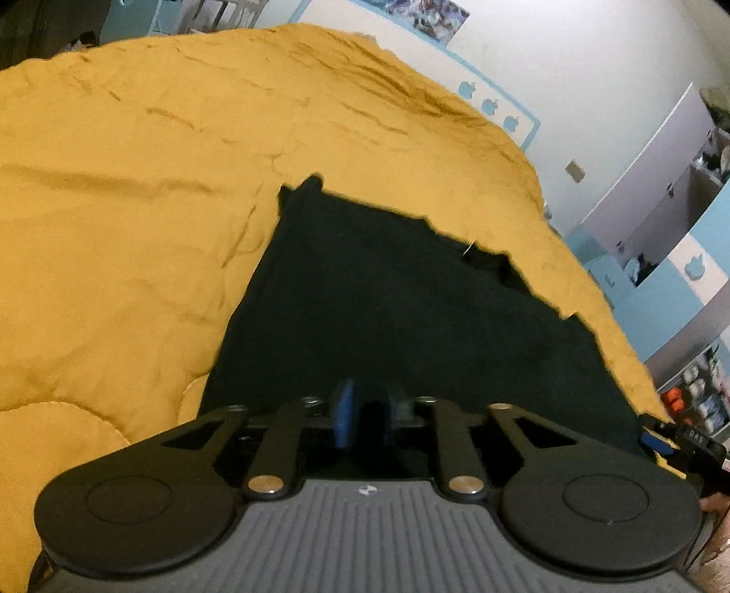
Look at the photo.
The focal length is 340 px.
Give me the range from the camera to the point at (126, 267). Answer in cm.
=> 14 centimetres.
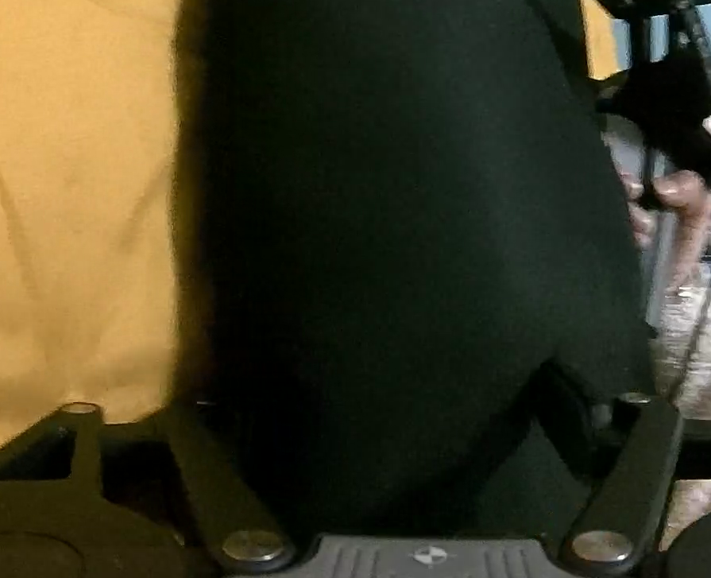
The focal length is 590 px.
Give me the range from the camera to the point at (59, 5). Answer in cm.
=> 10 centimetres.
